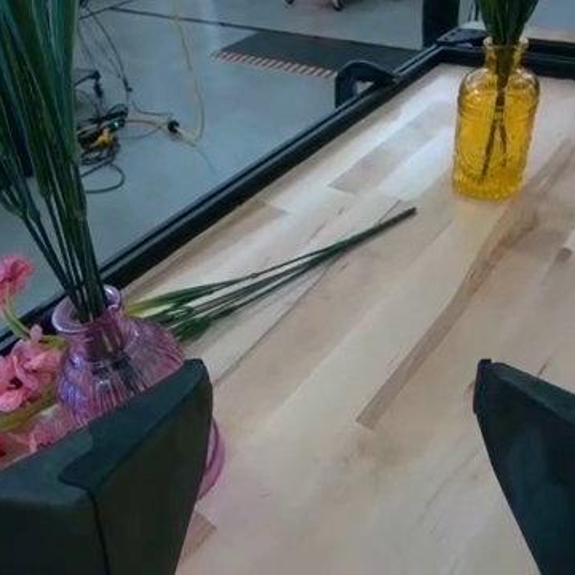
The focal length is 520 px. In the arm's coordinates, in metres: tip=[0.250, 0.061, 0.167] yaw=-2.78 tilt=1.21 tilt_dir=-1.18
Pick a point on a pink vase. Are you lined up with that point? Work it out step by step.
Pink vase: pixel (112, 364)
Where the gripper would land if it went straight down: below the picture
Offset right in the picture ≈ -0.098 m
Offset up in the picture ≈ 0.080 m
Picture right, in the arm's axes = (cos(yaw), sin(yaw)) = (cos(-2.78), sin(-2.78)) = (-0.935, -0.354)
Picture up, in the arm's axes = (-sin(yaw), cos(yaw)) = (0.354, -0.935)
Move = offset right * picture right + offset up * picture up = -0.098 * (-0.935, -0.354) + 0.080 * (0.354, -0.935) = (0.120, -0.040) m
Goal = tip + move = (0.250, 0.061) + (0.120, -0.040) = (0.370, 0.021) m
Length of the move = sqrt(0.120^2 + (-0.040)^2) = 0.126 m
Lined up (within 0.02 m)? 0.126 >= 0.02, so no
